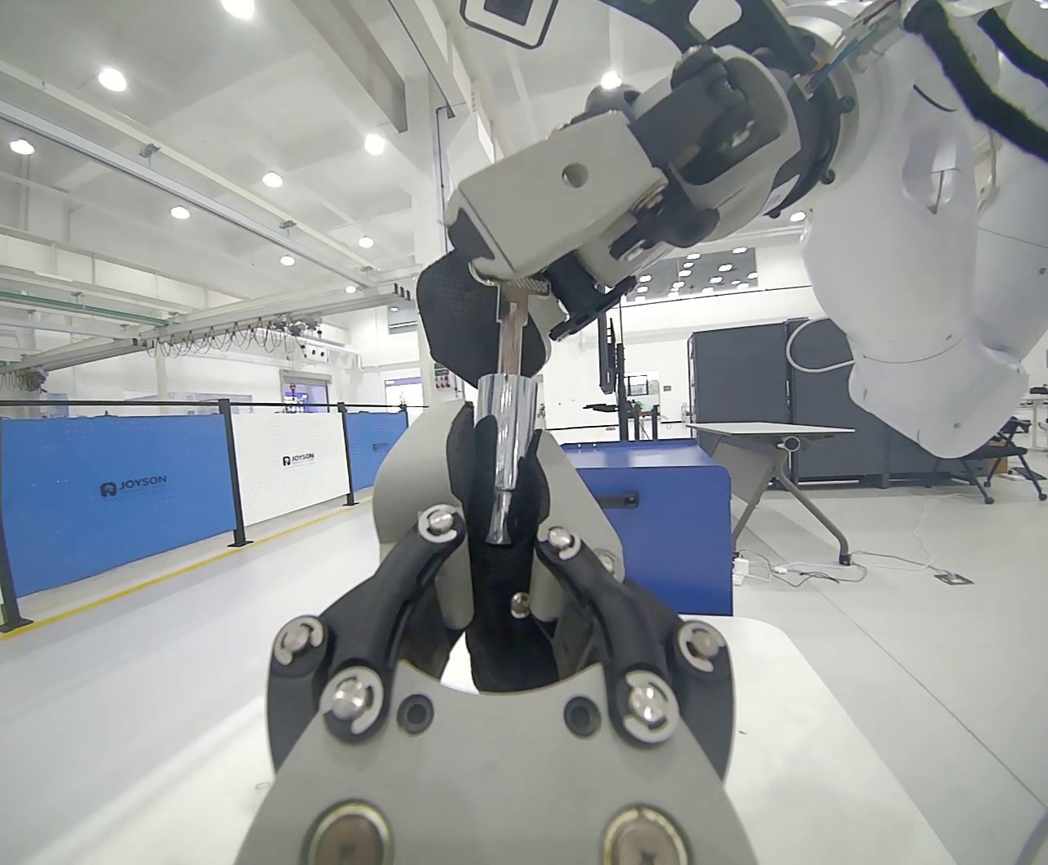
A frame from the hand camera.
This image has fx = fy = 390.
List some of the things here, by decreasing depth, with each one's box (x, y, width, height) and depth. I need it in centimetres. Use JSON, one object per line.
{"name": "blue partition panel", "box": [345, 412, 62, 78], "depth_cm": 506.6}
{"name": "dark gray cabinet", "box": [688, 319, 248, 164], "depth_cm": 394.6}
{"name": "white partition panel", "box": [232, 412, 118, 113], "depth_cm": 383.1}

